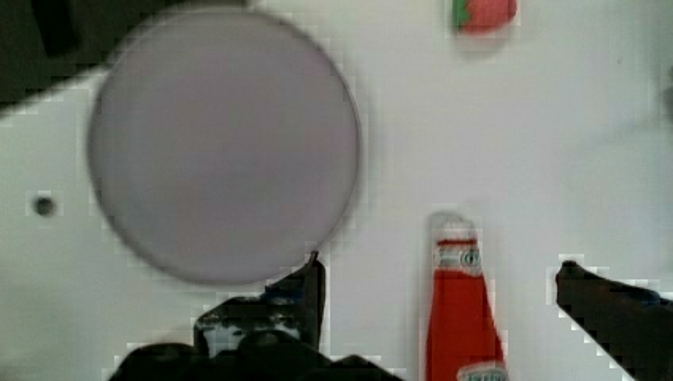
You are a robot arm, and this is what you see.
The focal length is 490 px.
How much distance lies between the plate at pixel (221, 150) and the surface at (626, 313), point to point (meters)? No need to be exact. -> 0.32 meters
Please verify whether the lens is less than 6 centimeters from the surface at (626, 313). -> Nope
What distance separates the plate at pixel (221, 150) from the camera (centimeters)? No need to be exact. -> 39 centimeters
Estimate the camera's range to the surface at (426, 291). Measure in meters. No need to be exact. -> 0.42 meters
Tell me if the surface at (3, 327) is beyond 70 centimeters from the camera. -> Nope
